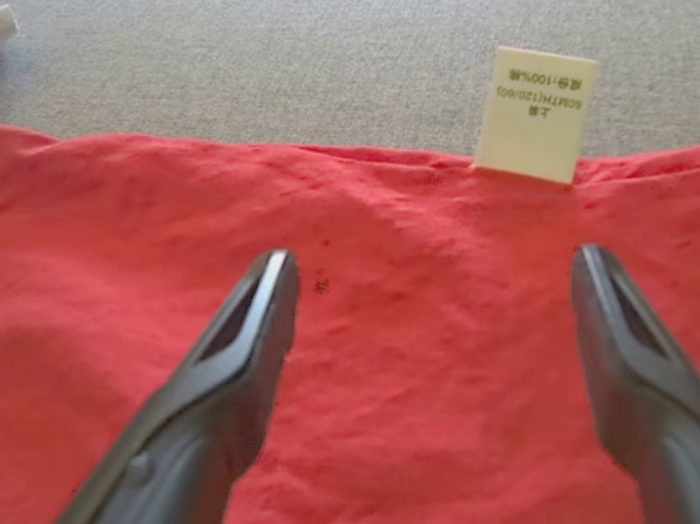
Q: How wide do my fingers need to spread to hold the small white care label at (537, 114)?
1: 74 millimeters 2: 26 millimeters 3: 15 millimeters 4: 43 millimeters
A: 2: 26 millimeters
